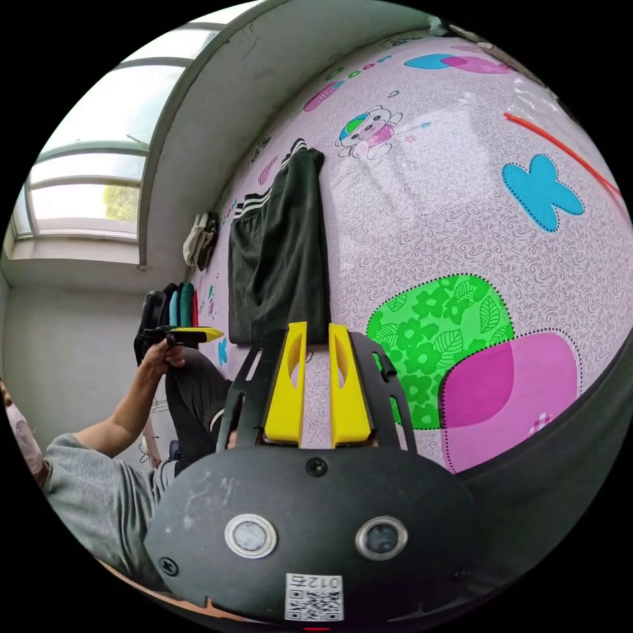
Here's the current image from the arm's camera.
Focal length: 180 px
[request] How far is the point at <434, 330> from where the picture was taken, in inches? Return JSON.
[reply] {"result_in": 6.1}
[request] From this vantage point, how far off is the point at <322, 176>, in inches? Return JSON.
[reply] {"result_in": 10.7}
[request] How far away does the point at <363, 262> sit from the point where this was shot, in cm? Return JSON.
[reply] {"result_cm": 21.2}
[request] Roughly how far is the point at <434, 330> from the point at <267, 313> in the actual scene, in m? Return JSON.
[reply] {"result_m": 0.252}
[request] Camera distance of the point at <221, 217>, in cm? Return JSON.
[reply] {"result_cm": 75.7}
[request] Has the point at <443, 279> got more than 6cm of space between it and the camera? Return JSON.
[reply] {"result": true}
